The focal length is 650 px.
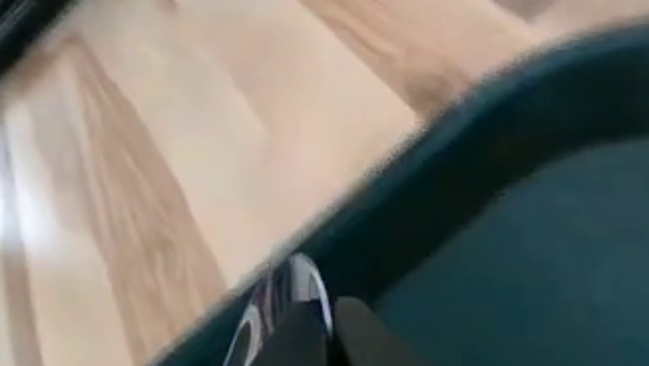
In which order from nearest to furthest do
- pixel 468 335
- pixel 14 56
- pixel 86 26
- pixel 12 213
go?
pixel 468 335
pixel 12 213
pixel 86 26
pixel 14 56

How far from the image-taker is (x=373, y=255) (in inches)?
7.41

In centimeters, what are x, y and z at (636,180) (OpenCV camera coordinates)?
(7.6, 0.0, 16.9)

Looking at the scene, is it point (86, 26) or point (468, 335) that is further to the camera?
point (86, 26)

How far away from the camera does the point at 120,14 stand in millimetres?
380

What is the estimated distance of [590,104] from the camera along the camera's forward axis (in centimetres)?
17.8

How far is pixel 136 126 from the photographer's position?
12.11 inches

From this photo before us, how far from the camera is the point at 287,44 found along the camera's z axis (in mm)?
277

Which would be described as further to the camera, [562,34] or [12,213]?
[12,213]

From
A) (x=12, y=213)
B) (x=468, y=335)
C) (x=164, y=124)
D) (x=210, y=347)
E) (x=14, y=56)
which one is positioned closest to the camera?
(x=468, y=335)

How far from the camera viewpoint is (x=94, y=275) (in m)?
0.265

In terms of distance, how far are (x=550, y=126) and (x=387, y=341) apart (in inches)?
4.45

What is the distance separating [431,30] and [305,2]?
2.77 inches

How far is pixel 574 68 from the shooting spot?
0.577ft

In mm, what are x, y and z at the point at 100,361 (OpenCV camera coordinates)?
(-86, 68, 236)

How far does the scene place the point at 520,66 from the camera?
18.2 cm

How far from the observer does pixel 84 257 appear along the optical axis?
0.903ft

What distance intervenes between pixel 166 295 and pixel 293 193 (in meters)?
0.062

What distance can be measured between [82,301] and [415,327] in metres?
0.151

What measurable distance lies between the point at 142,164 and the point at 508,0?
164 millimetres

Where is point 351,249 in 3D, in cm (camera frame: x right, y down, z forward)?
(0.7, 1.9, 18.7)

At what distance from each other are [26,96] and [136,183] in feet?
0.530
